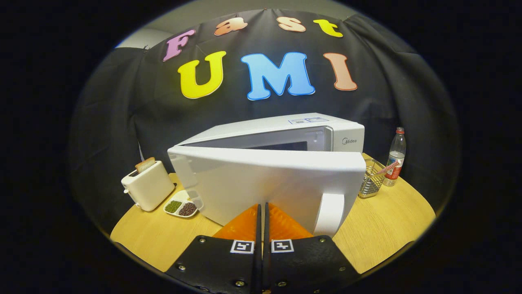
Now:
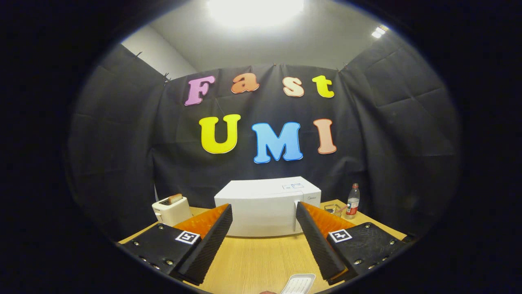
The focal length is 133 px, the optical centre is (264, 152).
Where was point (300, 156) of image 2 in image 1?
[311, 90]
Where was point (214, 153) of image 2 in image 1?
[196, 98]
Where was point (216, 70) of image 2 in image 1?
[197, 25]
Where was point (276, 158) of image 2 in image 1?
[279, 92]
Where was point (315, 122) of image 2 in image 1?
[325, 55]
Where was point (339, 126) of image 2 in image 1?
[356, 64]
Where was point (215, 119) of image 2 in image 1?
[195, 62]
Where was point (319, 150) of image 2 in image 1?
[336, 85]
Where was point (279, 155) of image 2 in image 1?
[282, 89]
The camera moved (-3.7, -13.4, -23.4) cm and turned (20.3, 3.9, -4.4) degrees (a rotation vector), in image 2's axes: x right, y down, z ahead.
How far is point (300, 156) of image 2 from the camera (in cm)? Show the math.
In image 1: (311, 90)
Lens distortion: too large to triangulate
Estimated depth: about 90.8 cm
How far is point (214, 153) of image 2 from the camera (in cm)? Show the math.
In image 1: (196, 98)
Lens distortion: too large to triangulate
Estimated depth: about 88.2 cm
